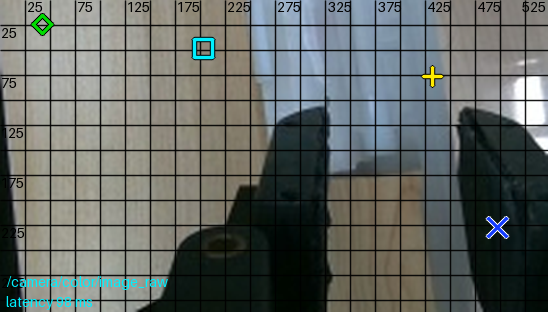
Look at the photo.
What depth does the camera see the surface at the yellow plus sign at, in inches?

3.3

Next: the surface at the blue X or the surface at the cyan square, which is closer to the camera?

surface at the blue X

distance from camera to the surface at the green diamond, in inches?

7.9

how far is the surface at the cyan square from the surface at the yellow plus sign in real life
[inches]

4.6

